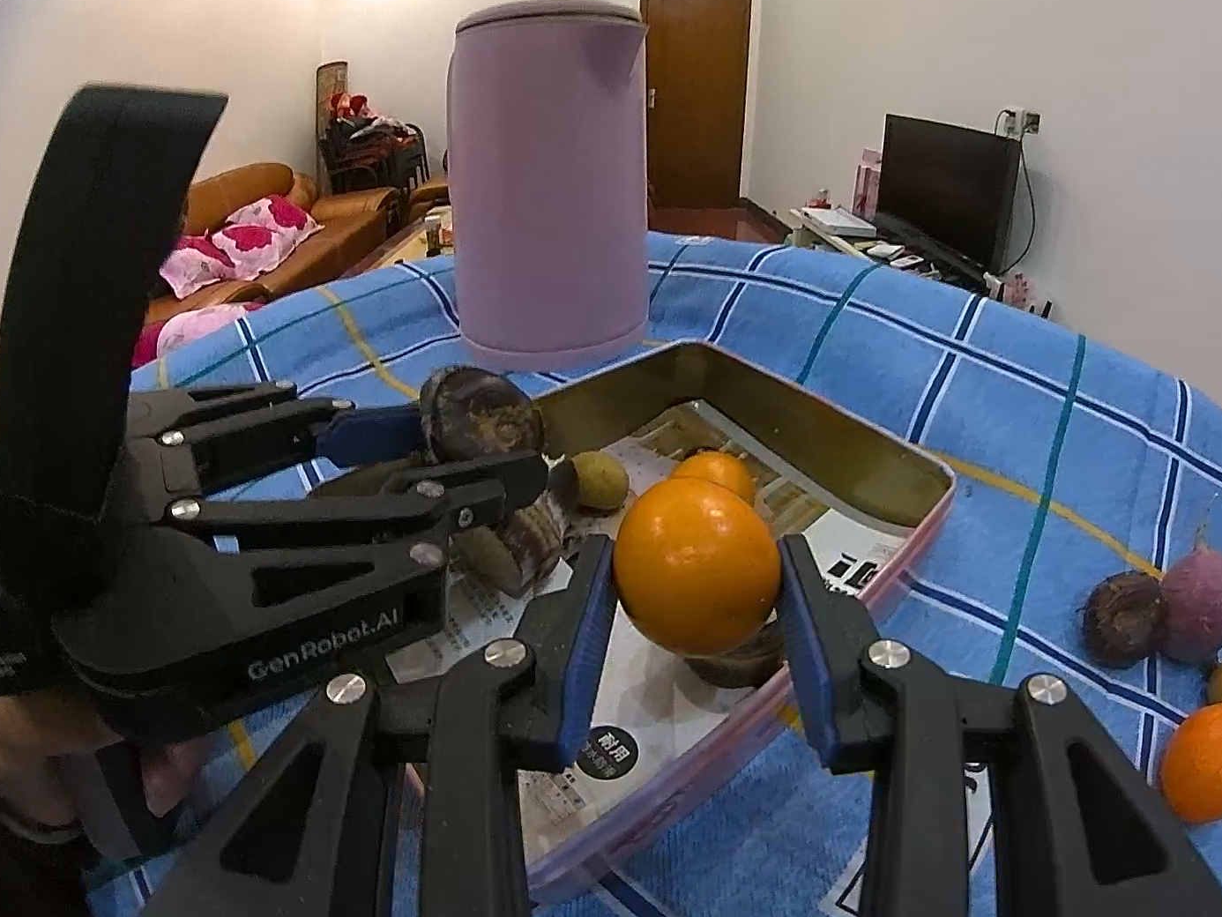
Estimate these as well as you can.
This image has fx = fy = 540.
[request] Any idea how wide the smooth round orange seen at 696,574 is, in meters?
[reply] 0.037m
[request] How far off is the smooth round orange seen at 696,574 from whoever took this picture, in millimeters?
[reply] 99mm
